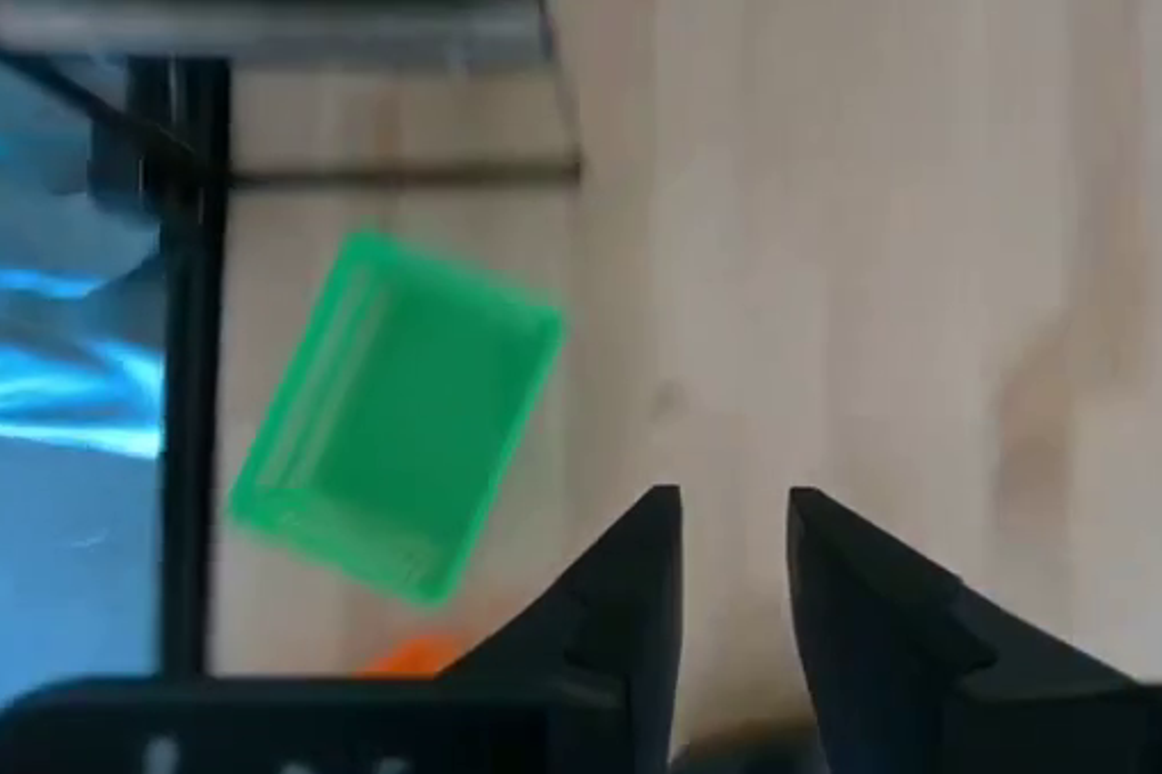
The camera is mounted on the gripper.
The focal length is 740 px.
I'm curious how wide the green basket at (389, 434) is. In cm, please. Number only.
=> 12.0
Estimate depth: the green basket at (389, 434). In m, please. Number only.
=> 0.399
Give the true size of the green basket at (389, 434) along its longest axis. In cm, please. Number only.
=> 17.3
